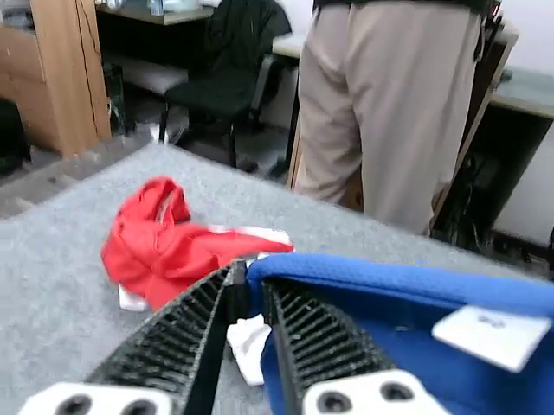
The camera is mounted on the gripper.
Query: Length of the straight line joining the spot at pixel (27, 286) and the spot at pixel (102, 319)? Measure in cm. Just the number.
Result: 11.4
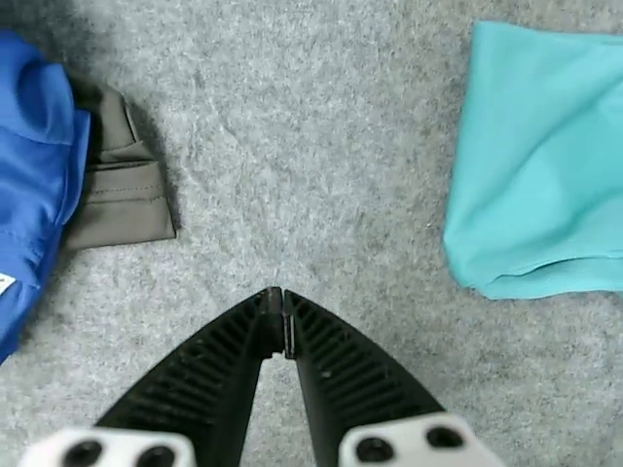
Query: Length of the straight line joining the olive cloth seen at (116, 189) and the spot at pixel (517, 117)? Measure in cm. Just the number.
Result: 21.1
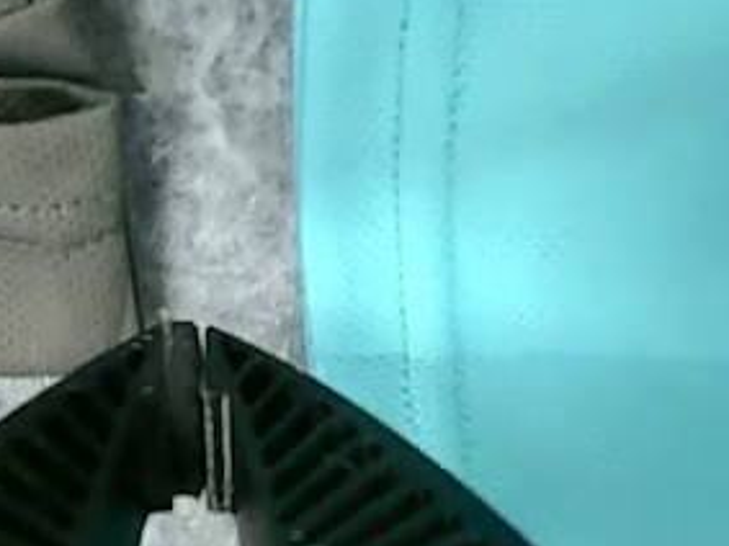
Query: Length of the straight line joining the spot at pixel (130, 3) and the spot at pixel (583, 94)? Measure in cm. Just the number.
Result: 5.7
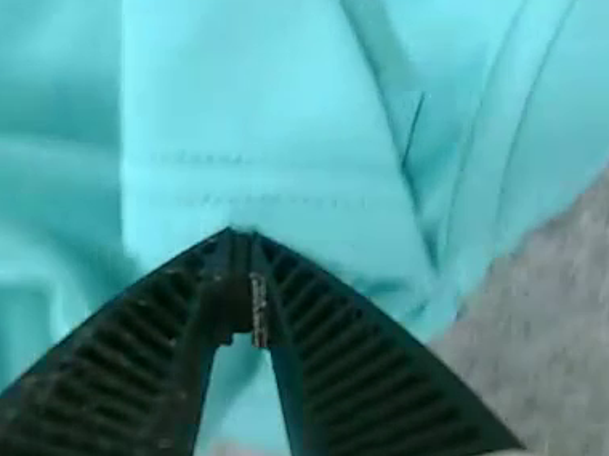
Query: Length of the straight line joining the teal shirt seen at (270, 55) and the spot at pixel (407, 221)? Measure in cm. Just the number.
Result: 4.4
